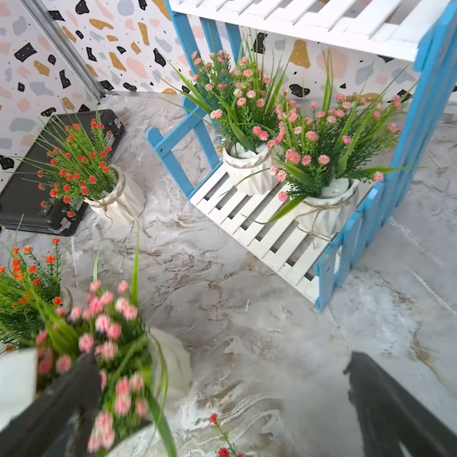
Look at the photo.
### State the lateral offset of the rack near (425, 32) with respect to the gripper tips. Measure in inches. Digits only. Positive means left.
-4.9

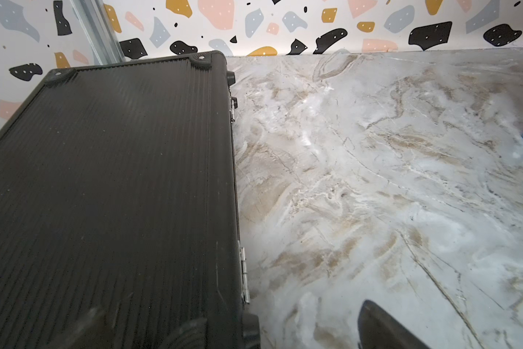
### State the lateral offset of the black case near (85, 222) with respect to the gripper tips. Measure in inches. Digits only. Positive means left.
+3.4

